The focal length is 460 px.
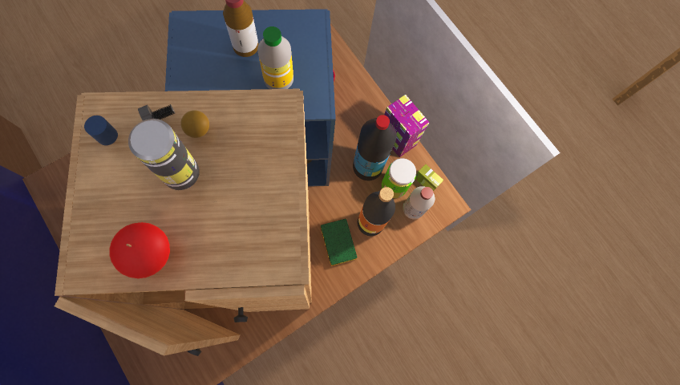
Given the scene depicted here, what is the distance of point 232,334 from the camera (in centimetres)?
110.5

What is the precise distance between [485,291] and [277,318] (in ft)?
4.175

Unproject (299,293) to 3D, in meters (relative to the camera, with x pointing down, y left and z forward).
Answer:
(0.139, 0.056, 0.636)

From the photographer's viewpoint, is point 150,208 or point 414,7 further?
point 414,7

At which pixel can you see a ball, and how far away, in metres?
[195, 123], 0.656 metres

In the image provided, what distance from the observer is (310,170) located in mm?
1321

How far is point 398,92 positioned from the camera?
1850mm

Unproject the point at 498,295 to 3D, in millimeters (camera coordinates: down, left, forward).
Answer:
(479, -736, 2157)

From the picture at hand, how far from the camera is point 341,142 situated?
135.8cm

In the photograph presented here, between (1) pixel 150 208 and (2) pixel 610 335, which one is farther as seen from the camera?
(2) pixel 610 335

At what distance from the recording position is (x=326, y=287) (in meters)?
1.242

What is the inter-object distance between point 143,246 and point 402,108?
0.810 m

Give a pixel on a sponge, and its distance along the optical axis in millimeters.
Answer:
(338, 242), 1252 millimeters

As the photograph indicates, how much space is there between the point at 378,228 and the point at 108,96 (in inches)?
27.91

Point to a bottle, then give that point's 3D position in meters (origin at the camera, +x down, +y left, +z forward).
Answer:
[418, 202], at (0.026, -0.201, 1.183)

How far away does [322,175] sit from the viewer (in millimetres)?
1319

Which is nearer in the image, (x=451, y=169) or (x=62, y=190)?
(x=62, y=190)

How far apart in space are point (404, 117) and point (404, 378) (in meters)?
1.311

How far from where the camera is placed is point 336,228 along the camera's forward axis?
4.140 ft

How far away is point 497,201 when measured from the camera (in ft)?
7.486
